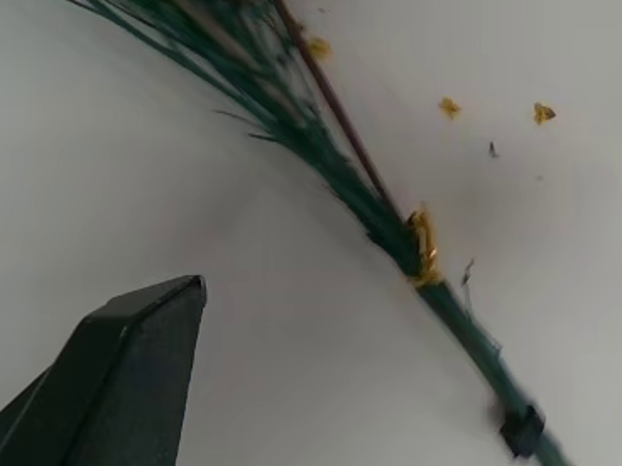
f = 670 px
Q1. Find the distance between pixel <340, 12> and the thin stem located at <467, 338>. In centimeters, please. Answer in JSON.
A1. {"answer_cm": 8.2}

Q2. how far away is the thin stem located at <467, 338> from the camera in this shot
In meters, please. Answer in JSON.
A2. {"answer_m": 0.153}

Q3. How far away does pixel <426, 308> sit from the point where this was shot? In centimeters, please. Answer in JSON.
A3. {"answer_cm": 15.5}

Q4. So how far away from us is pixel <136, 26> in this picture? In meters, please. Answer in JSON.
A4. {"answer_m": 0.142}

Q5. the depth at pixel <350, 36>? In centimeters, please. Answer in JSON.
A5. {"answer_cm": 15.6}

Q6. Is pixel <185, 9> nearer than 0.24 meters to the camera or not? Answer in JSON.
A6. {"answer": true}

